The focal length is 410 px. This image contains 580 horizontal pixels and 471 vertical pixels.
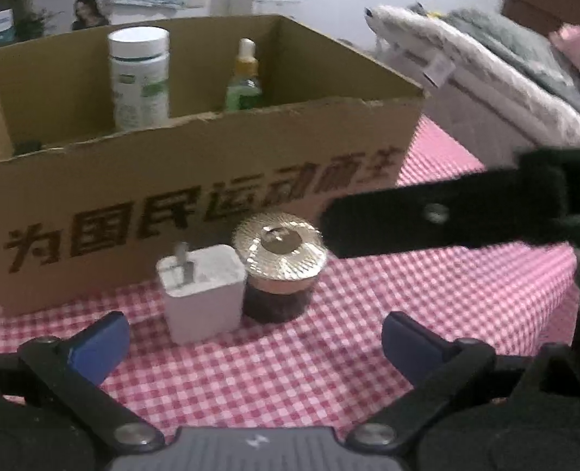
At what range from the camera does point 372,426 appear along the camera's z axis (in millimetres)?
67

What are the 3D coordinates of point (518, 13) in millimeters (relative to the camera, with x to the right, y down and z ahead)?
(1807, -1667, 2417)

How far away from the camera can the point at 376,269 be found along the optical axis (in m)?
0.287

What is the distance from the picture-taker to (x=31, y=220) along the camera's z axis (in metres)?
0.174

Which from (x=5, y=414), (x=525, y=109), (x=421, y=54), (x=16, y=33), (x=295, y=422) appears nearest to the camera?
(x=5, y=414)

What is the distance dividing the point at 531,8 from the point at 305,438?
11.025 feet

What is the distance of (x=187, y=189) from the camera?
0.215m

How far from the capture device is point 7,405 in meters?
0.058

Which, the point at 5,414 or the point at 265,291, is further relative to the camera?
the point at 265,291

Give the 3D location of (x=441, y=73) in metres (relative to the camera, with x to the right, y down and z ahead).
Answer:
(0.301, -0.311, 0.706)

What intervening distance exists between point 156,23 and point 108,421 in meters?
0.372

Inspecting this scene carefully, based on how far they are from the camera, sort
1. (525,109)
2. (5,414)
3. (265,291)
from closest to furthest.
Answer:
(5,414), (265,291), (525,109)

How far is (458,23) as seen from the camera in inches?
31.18

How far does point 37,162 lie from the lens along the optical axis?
156 millimetres

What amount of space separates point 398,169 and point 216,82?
0.222 m

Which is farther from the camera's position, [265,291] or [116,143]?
[265,291]

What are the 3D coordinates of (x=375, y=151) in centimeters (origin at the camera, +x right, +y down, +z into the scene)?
(6.1, -5.9, 27.9)

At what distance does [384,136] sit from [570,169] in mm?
203

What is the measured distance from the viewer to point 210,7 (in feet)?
5.681

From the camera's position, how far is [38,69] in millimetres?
295

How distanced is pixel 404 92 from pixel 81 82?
0.952 ft

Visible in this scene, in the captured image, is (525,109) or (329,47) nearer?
(329,47)

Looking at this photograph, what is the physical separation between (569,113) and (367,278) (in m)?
0.517
